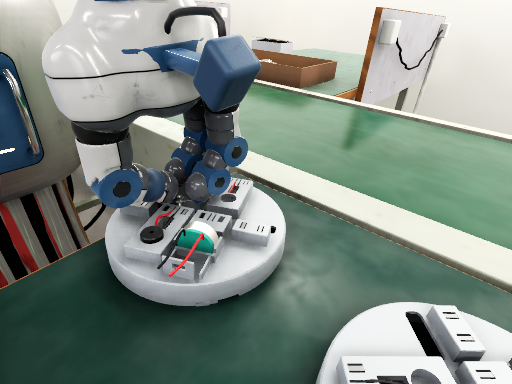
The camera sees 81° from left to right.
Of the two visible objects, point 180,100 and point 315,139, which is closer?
point 180,100

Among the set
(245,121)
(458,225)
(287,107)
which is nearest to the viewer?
(458,225)

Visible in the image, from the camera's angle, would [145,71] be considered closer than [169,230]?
Yes

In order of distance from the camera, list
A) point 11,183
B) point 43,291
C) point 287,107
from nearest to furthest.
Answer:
1. point 43,291
2. point 11,183
3. point 287,107

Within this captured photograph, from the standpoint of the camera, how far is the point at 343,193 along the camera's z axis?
0.956 ft

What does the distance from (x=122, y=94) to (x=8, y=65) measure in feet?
0.898

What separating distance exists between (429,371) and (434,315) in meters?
0.035

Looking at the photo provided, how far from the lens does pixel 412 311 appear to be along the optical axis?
162 millimetres

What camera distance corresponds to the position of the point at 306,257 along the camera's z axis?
218mm

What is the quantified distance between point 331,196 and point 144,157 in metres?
0.290

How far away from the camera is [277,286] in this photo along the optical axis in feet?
0.634

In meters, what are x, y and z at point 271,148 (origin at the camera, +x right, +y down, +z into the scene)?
(0.020, -0.056, 0.386)

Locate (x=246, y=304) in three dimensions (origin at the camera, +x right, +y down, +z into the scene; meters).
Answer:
(-0.006, 0.068, 0.180)

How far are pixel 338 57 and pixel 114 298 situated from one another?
1.322 metres

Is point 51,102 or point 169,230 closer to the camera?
point 169,230

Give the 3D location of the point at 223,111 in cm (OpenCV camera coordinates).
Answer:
(-2.1, -5.3, 19.6)

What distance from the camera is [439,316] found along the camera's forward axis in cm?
15.0

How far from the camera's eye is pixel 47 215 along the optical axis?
45.2 cm

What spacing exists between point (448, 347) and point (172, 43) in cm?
19.9

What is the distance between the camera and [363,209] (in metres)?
0.269

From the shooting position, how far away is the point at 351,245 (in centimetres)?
23.2

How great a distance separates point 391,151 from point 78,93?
0.372m

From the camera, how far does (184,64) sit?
13.4 cm
